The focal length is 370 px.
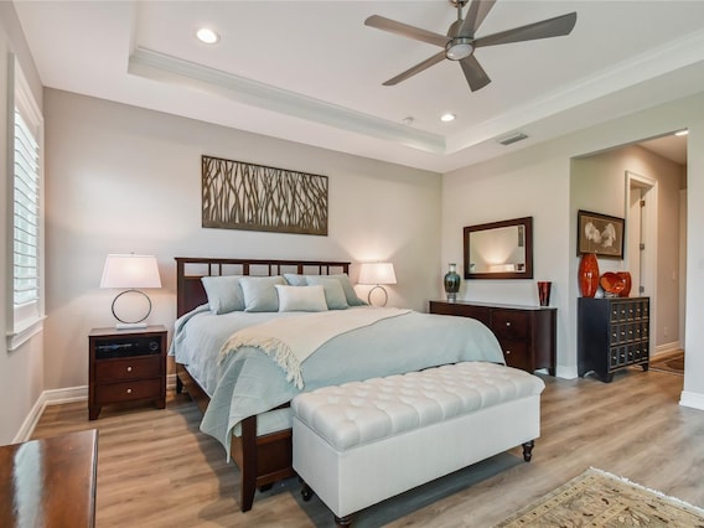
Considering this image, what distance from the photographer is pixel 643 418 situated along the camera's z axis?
2957mm

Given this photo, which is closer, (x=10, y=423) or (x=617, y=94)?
(x=10, y=423)

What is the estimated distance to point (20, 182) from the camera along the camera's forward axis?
2.36 meters

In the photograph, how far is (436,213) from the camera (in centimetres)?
576

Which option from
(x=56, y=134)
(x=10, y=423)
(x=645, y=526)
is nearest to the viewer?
(x=645, y=526)

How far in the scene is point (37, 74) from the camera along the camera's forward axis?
2.87 m

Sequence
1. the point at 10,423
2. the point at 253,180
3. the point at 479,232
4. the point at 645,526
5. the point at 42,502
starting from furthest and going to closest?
1. the point at 479,232
2. the point at 253,180
3. the point at 10,423
4. the point at 645,526
5. the point at 42,502

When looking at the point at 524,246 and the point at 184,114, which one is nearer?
the point at 184,114

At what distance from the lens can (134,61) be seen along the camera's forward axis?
294 centimetres

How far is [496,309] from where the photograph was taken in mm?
4388

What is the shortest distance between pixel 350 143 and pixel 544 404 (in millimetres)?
3406

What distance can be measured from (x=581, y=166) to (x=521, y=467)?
3606 millimetres

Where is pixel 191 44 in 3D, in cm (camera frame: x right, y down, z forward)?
(-125, -171, 283)

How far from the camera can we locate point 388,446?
1.64 metres

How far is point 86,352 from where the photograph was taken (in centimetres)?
326

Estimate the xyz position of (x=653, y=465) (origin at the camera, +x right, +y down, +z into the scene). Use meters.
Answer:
(1.80, 1.21, 2.22)

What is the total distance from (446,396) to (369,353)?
0.51 metres

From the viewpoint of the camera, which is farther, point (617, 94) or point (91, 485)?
point (617, 94)

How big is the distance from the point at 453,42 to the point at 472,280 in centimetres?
356

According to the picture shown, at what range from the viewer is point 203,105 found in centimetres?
344

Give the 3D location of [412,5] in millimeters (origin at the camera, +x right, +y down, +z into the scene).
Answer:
(403, -1739, 2473)

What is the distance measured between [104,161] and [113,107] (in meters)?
0.53

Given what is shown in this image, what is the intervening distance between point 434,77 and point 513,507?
323 centimetres
